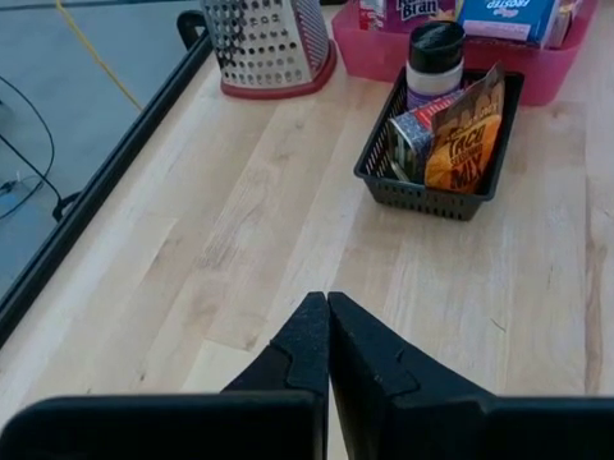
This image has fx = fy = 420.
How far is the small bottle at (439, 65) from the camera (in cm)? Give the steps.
Real span ≈ 4.5 cm
Opposite edges: (407, 63), (462, 67)
Apparent span = sqrt((462 - 407)^2 + (67 - 63)^2) = 55 px
Distance from the camera = focal length * real span / apparent span = 420 * 4.5 / 55 = 34.4 cm
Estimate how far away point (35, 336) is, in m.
0.403
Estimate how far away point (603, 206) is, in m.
0.338
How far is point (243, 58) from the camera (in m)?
0.500
